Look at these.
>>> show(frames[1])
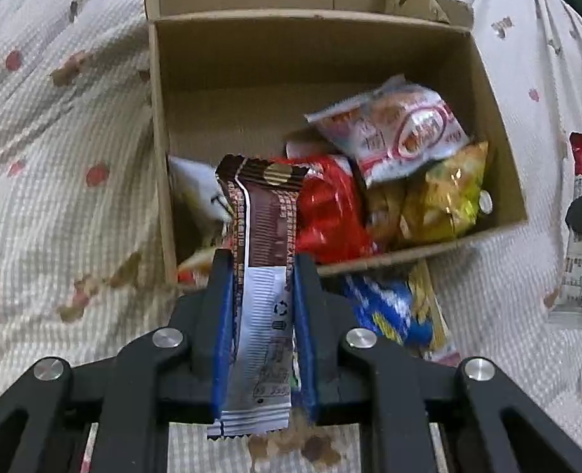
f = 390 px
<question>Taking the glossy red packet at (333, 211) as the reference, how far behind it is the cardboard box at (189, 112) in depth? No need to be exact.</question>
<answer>6 centimeters.</answer>
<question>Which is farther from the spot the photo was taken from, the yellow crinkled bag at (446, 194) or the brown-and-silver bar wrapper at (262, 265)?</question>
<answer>The yellow crinkled bag.</answer>
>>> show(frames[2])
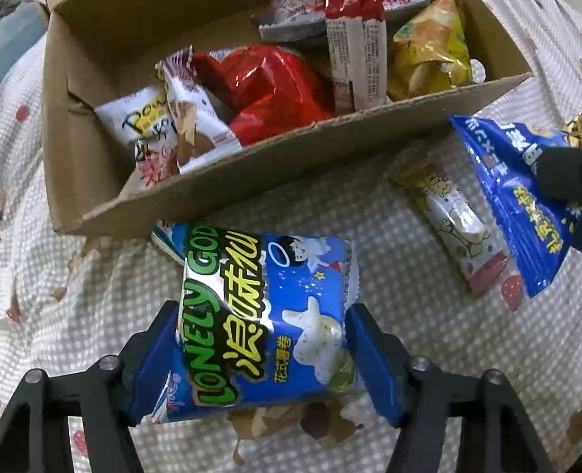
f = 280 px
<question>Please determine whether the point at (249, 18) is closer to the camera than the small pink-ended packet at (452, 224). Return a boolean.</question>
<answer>False</answer>
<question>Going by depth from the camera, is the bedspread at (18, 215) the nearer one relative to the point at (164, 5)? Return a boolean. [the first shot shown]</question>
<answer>True</answer>
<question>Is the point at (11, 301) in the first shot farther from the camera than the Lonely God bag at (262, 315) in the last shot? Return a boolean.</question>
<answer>True</answer>
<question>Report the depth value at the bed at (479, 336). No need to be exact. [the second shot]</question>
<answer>13 centimeters.</answer>
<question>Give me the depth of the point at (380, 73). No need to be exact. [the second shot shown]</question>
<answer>14 centimeters.</answer>
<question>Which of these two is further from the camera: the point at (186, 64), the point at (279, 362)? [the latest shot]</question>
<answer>The point at (186, 64).</answer>
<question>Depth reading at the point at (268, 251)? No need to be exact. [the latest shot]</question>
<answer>11 centimeters.</answer>
